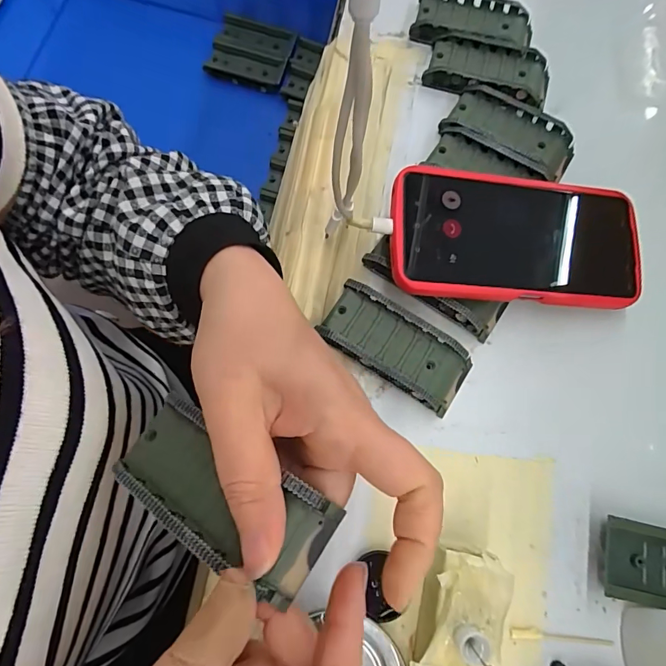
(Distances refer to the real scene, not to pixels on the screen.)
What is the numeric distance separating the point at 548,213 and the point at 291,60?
0.429 m

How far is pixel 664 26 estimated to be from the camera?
1.456 feet

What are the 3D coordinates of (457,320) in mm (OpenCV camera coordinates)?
(82, -8, 282)

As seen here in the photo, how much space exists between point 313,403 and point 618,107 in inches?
20.80

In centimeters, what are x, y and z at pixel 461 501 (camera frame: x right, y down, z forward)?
(7.9, 10.4, 25.6)

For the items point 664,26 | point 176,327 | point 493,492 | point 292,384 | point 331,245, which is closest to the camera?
point 292,384

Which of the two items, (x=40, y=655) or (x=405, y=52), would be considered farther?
(x=405, y=52)

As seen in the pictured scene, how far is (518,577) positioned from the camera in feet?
0.792

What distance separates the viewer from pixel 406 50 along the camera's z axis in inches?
14.55

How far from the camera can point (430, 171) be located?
27.9cm

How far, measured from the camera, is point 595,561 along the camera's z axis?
0.244 metres

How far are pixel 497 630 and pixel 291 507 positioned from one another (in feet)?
0.447

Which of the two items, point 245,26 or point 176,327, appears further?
point 245,26

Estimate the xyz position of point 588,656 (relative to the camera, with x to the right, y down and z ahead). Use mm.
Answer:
(145, 183, 229)

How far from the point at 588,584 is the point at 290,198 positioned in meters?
0.314

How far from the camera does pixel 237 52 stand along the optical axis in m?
0.568

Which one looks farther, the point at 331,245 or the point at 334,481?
the point at 331,245

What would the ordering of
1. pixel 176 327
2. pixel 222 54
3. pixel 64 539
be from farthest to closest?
pixel 222 54 → pixel 176 327 → pixel 64 539

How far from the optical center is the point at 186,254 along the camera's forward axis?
0.681 feet

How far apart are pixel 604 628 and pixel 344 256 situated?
0.902 ft

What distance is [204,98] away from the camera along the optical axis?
0.675 m

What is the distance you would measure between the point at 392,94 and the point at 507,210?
0.147 metres

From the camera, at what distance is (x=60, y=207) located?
0.823ft
